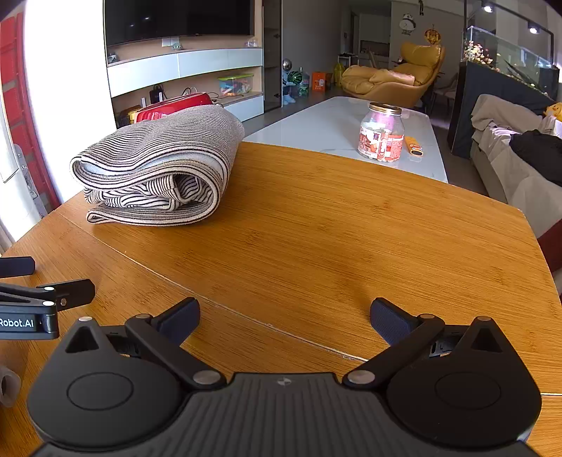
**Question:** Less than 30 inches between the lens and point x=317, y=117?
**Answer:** no

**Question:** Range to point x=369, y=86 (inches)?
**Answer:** Maybe 69.9 inches.

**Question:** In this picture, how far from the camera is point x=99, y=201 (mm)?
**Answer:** It's about 223 millimetres away.

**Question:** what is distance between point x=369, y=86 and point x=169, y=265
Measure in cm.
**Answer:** Around 216.2 centimetres.

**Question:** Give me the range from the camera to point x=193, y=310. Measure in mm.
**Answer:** About 119 millimetres from the camera.

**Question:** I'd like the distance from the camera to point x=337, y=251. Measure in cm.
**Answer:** Around 19.6 centimetres.

